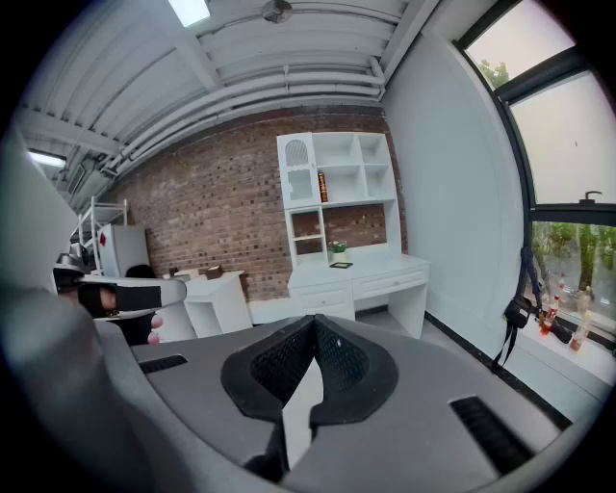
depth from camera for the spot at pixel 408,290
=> The camera is 1131 mm from the spot at pixel 408,290.
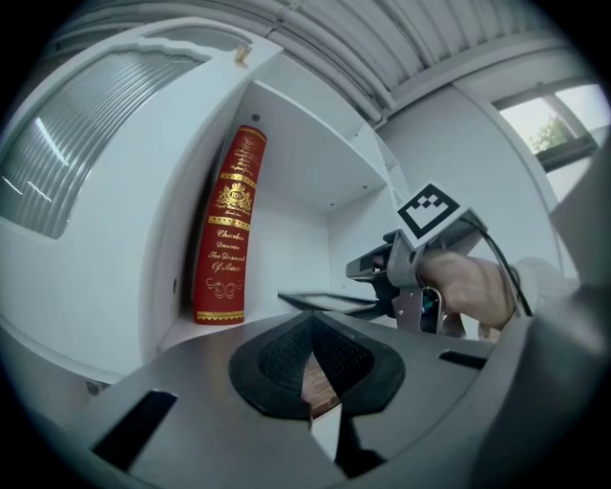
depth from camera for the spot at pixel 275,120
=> The camera is 199 mm from the spot at pixel 275,120.
